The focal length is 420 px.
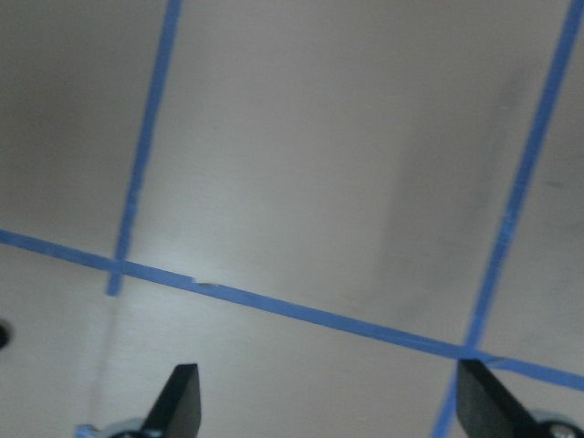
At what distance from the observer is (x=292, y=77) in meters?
0.273

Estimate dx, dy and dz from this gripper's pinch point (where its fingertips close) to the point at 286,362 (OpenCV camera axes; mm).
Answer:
(-17, 42, 133)

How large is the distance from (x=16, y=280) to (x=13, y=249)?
2.3cm

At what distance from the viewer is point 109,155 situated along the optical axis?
0.289m

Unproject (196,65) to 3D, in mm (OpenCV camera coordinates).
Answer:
(-64, -101, 278)

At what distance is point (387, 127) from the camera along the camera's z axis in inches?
10.68

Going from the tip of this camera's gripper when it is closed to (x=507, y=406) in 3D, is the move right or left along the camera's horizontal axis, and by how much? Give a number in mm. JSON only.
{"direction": "right", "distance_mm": 46}

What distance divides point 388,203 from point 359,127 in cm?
5.2

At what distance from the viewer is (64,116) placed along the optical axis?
0.289m

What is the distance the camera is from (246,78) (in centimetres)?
27.6

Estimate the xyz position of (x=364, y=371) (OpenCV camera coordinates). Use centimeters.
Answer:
(4.8, 10.4, 28.9)

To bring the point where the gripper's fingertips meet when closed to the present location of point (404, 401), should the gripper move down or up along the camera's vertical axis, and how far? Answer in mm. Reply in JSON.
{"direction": "down", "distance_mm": 67}

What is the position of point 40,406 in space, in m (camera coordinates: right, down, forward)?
(-0.188, 0.140, 0.314)

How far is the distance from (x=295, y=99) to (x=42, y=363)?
0.263m

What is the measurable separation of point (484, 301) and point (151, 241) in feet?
0.746

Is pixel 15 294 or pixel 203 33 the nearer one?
pixel 203 33

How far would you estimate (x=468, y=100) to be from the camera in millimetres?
265

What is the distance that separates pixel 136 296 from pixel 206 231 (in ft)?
0.228

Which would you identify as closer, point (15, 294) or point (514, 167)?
point (514, 167)

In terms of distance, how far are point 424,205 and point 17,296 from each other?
0.293 meters

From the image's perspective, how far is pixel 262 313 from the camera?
29.1 cm

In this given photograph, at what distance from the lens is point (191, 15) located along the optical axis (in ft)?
0.900

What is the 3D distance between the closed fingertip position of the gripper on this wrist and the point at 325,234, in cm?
13.1

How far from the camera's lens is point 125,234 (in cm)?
29.4
